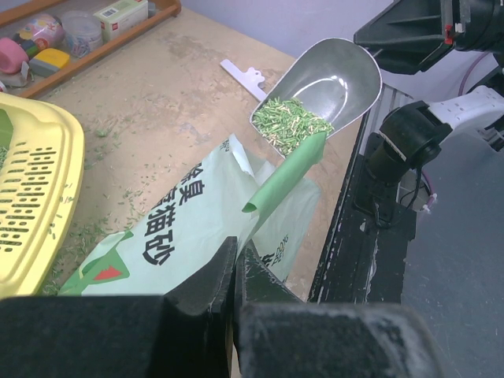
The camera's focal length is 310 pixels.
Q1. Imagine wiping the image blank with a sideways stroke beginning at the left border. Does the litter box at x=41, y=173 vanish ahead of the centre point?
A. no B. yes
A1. B.

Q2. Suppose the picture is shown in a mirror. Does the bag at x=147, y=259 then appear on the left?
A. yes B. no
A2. B.

